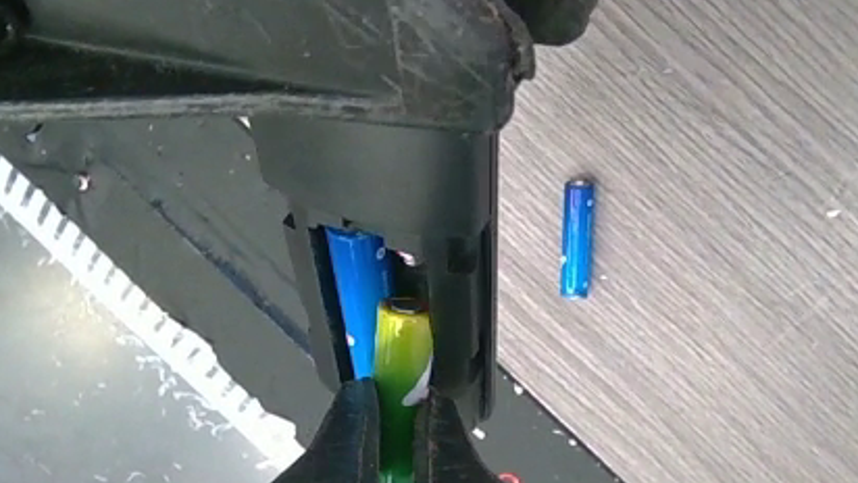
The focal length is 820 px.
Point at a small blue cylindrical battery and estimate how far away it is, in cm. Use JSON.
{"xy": [575, 227], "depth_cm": 28.4}
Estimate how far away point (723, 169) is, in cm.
26.6
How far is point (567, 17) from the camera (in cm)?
10.2
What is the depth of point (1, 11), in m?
0.109
